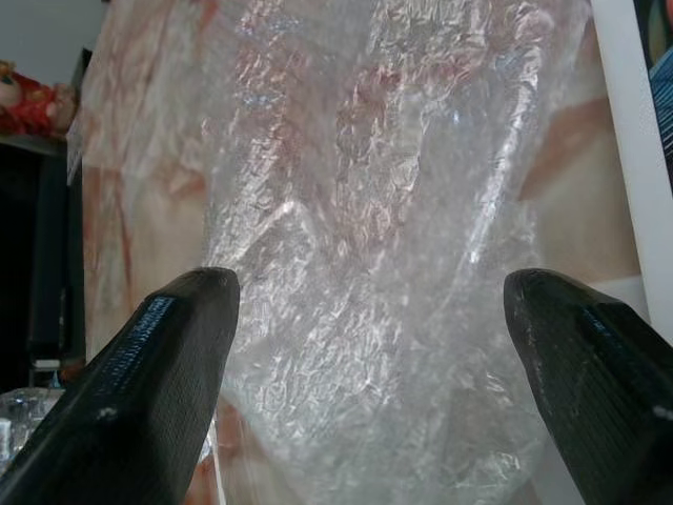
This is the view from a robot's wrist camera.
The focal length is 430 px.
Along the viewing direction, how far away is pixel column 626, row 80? 10.5 centimetres or so.
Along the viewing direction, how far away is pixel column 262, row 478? 20.1 centimetres or so.
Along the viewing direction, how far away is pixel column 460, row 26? 13.4 centimetres or so.
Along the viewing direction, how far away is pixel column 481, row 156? 12.2 centimetres or so.
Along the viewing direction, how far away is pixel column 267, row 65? 23.3 centimetres or so.
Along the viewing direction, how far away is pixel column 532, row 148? 12.1 centimetres or so.
